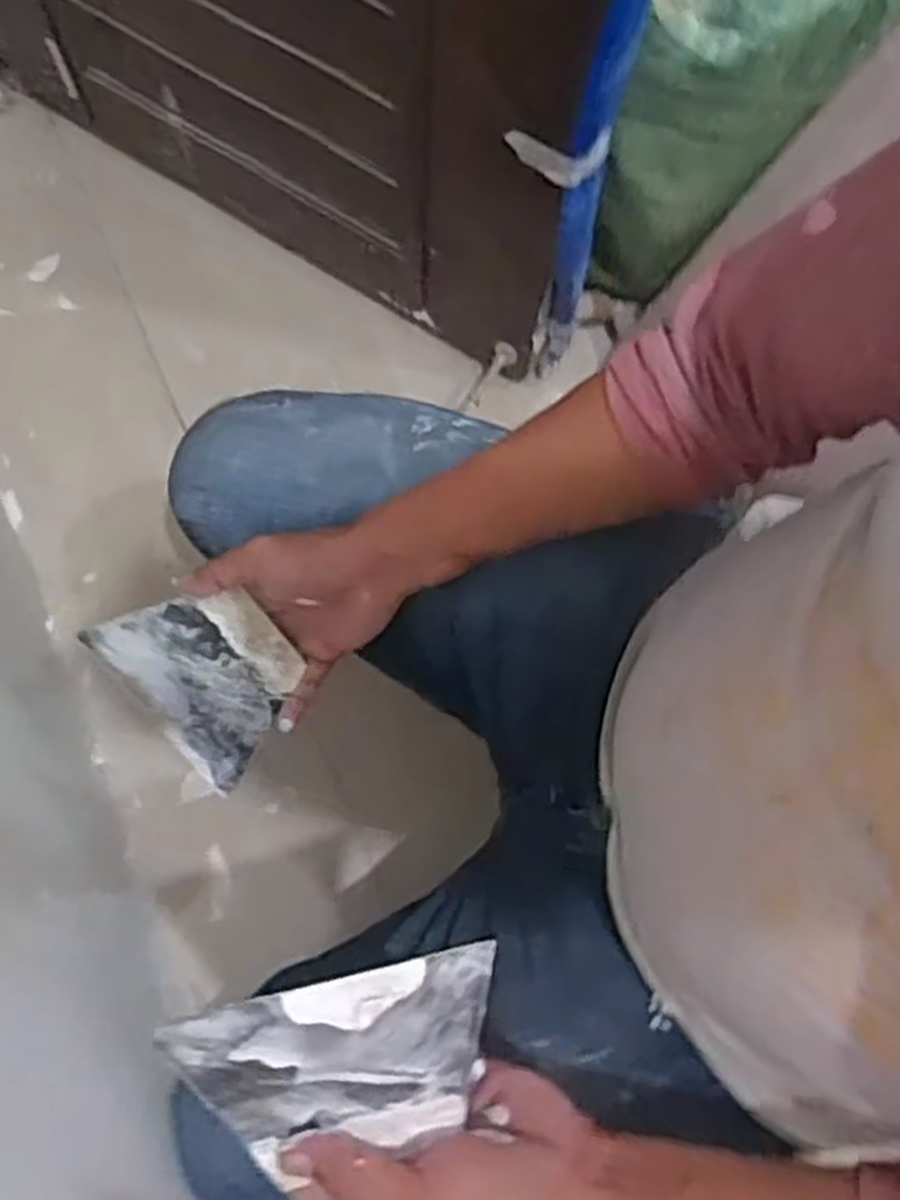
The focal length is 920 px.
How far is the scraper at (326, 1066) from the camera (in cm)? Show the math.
Opposite edges: (157, 1041), (496, 948)
Real size ≈ 14.6 cm
Size in pixels = √((496 - 157)² + (1041 - 948)²) = 352 px
Depth = focal length · real size / size in pixels = 920 · 14.6 / 352 = 38.2 cm
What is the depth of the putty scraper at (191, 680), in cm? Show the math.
Opposite edges: (88, 629), (231, 792)
Real size ≈ 14.0 cm
Size in pixels = √((231 - 88)² + (792 - 629)²) = 217 px
Depth = focal length · real size / size in pixels = 920 · 14.0 / 217 = 59.4 cm
